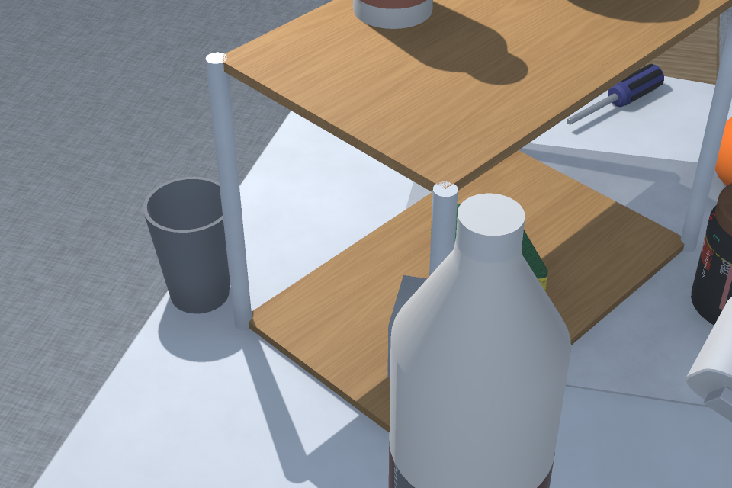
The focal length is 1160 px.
Comparing the screwdriver at (x=627, y=90) and the cup at (x=190, y=250), the more distant object is the screwdriver.
Seen from the camera, the bottle at (x=478, y=364) lies at a depth of 53.1cm.
The z-distance from the camera to the spot at (x=394, y=217) is 99.0cm.
Along the camera's viewing axis, the spot at (x=389, y=198) is 102.5cm out.
The camera sees the spot at (x=58, y=50) at a depth of 298.7cm.
Of the two, the spot at (x=462, y=412) and the spot at (x=329, y=145), the farther is the spot at (x=329, y=145).
The actual distance between the screwdriver at (x=627, y=90) and the bottle at (x=478, y=364) is close to 65.1cm.
The spot at (x=329, y=145) and the spot at (x=462, y=412) are 57.8cm apart.
